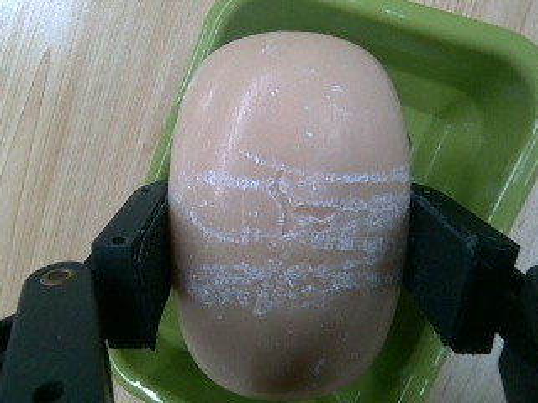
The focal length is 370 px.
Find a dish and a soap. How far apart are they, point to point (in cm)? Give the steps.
Dish: at (537, 101), depth ≈ 8.1 cm
Soap: at (288, 209), depth ≈ 6.5 cm
Gap in the image plane ≈ 6.2 cm
Depth gap = 8.1 - 6.5 = 1.6 cm
Total distance = √(gap in the image plane² + depth gap²) = √(6.2² + 1.6²) = 6.4 cm
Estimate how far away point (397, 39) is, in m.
0.091
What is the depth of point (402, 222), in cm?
7.3
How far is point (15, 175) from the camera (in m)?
0.154
